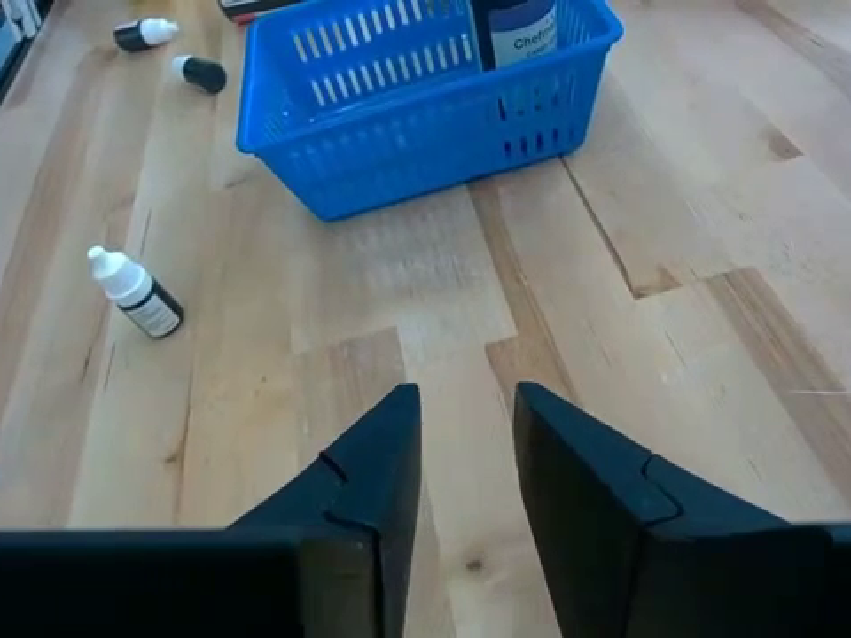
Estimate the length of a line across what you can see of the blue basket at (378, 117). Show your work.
True size ≈ 14.5 cm
Opposite edges: (240, 109), (591, 109)
Apparent size = 591 - 240 = 351 px
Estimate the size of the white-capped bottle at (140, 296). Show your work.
True size ≈ 4.7 cm
Opposite edges: (90, 249), (174, 328)
Apparent size = √((174 - 90)² + (328 - 249)²) = 115 px
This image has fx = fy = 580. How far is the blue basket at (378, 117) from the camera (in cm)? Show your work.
Depth = focal length × true size / apparent size = 580 × 14.5 / 351 = 24.0 cm
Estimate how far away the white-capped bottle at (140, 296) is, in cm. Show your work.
Depth = focal length × true size / apparent size = 580 × 4.7 / 115 = 23.7 cm
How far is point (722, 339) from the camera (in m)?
0.192
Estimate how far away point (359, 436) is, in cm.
8.1
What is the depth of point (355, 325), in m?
0.232
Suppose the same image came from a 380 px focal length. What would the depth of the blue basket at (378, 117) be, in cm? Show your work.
Depth = focal length × true size / apparent size = 380 × 14.5 / 351 = 15.7 cm
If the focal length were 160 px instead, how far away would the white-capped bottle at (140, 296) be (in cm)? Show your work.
Depth = focal length × true size / apparent size = 160 × 4.7 / 115 = 6.5 cm
